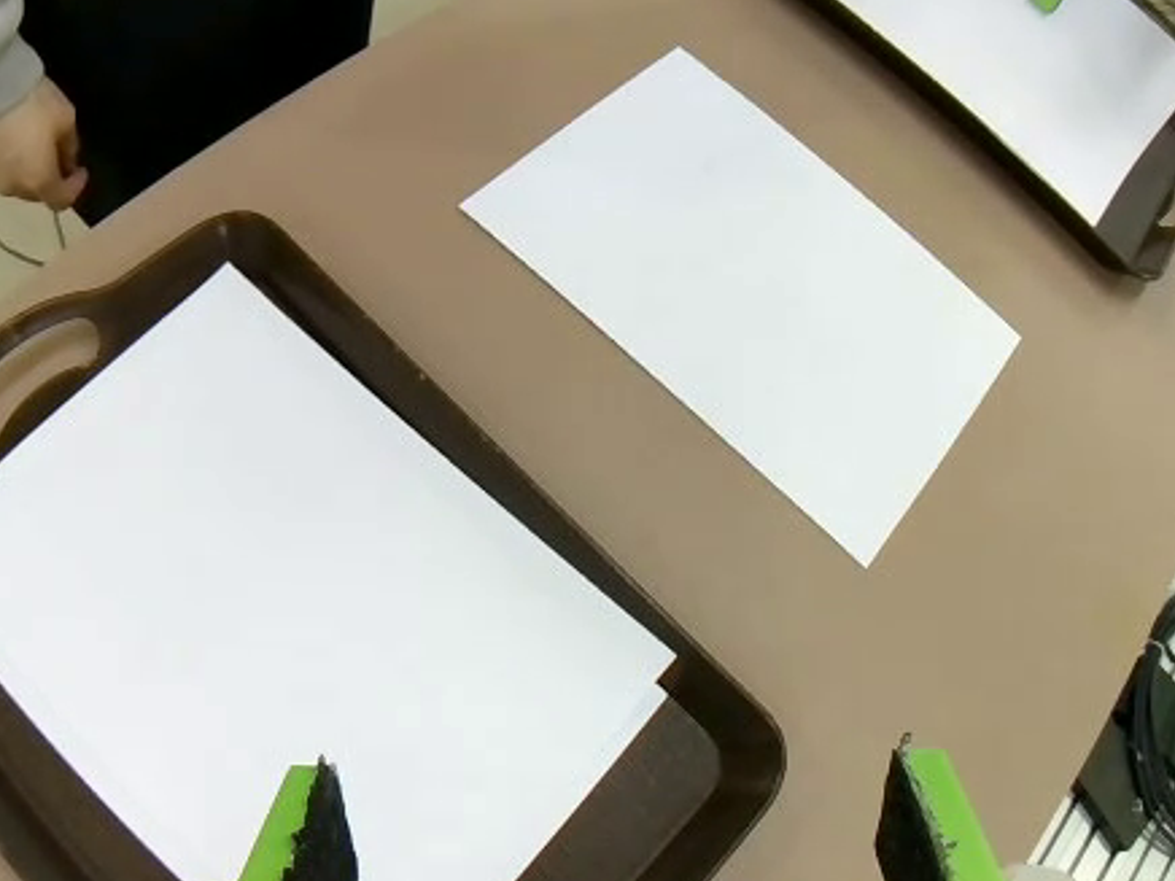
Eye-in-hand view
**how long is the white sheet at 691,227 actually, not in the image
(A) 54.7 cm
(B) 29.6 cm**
(B) 29.6 cm

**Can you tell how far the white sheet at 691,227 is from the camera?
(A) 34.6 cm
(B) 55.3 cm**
(B) 55.3 cm

